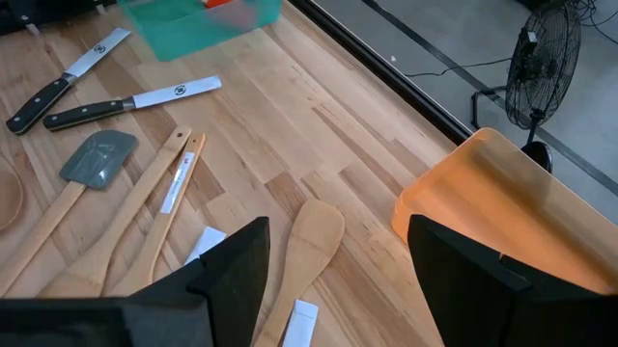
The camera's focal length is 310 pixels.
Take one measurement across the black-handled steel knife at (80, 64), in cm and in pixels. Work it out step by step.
Actual span ~ 23.6 cm
Edges: (11, 131), (120, 27)
Span in the image = sqrt((120 - 11)**2 + (131 - 27)**2) = 151 px
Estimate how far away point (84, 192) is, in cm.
38.2
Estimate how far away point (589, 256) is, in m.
0.39
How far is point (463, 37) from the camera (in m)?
2.07
